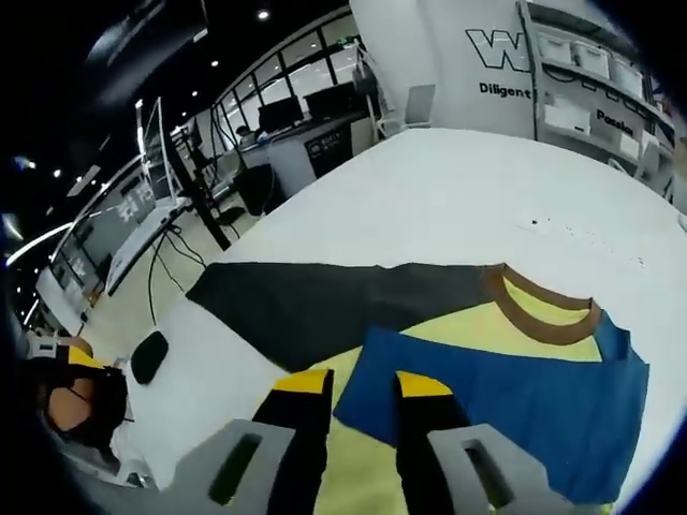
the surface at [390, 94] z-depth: 1735 mm.
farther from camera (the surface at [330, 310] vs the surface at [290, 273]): The surface at [290, 273].
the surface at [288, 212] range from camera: 437 mm.
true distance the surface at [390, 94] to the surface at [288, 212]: 2115 mm.
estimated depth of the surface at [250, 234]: 418 mm.
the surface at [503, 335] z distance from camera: 157 mm.
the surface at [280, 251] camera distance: 340 mm.
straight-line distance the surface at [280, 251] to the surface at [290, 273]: 64 mm.
